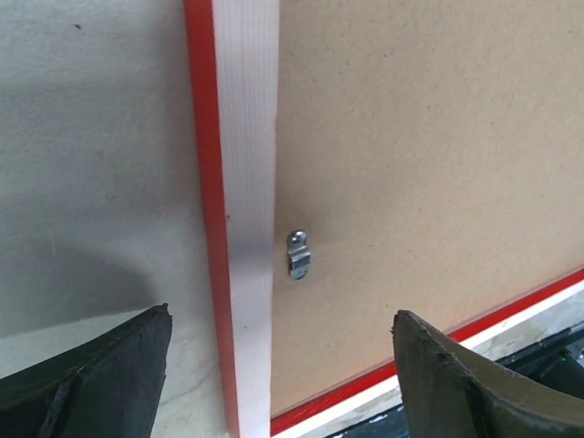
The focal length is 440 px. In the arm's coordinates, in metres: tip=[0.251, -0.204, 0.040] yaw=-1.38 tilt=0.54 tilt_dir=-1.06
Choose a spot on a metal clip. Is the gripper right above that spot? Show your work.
Metal clip: pixel (297, 240)
Going straight down, the gripper lands at: (264, 291)
Gap right in the picture ≈ 0.020 m
Gap up in the picture ≈ 0.008 m
Picture right, in the arm's axes = (cos(yaw), sin(yaw)) = (cos(-1.38), sin(-1.38)) = (0.190, -0.982)
Picture up, in the arm's axes = (-sin(yaw), cos(yaw)) = (0.982, 0.190)
Move = gap right · picture right + gap up · picture up = 0.020 · (0.190, -0.982) + 0.008 · (0.982, 0.190) = (0.012, -0.018) m
Target = tip + move = (0.251, -0.204) + (0.012, -0.018) = (0.263, -0.222) m
Distance to move = √(0.012² + (-0.018)²) = 0.022 m
Lined up (within 0.02 m)? 0.022 ≥ 0.02, so no
